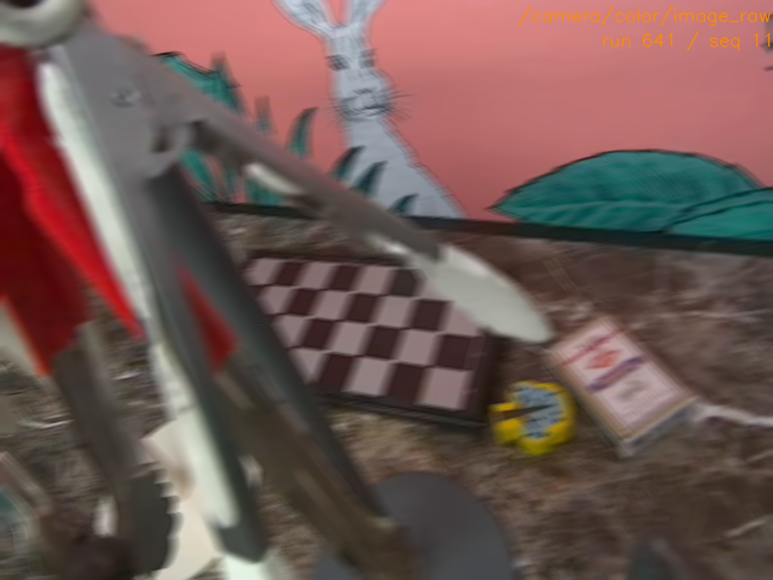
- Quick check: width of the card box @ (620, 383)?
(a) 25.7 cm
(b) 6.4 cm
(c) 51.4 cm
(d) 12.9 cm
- (b)
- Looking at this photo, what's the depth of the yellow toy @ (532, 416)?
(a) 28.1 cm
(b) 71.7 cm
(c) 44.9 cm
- (c)
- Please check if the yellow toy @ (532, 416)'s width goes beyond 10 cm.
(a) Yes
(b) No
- (b)
